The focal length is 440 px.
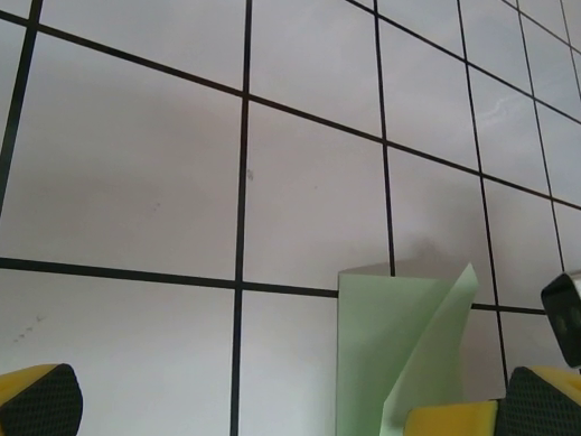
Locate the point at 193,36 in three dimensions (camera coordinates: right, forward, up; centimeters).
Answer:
(-5.0, 22.6, 9.2)

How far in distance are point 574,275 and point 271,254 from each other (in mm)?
146

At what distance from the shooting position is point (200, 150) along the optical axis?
21.2 centimetres

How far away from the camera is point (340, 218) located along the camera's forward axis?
0.249 m

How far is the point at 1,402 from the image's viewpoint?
0.073m

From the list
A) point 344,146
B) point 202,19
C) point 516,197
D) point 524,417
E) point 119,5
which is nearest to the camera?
point 524,417

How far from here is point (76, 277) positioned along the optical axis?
0.554ft

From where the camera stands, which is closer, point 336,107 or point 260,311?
point 260,311

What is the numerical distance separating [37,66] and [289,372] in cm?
17.2

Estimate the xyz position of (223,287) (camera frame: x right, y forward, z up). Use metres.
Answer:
(-0.031, 0.201, -0.032)

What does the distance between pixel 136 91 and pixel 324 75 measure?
0.117 metres

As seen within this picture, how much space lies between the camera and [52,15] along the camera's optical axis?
0.189 metres

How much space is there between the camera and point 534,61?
43.8cm

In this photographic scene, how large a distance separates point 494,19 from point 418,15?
0.118m

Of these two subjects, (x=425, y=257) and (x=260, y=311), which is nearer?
(x=260, y=311)

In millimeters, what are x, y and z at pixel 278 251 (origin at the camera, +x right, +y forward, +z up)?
(-6, 221, -17)

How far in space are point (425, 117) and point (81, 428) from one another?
27.7 centimetres

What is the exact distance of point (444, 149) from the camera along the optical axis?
32.0 centimetres

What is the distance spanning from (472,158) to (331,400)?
21.5cm

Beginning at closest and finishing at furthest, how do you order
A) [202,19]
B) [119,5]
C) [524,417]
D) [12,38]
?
[524,417], [12,38], [119,5], [202,19]

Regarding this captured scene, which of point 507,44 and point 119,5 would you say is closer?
point 119,5

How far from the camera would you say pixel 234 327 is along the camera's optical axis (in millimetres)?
199

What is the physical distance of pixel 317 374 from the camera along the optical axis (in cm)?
21.6
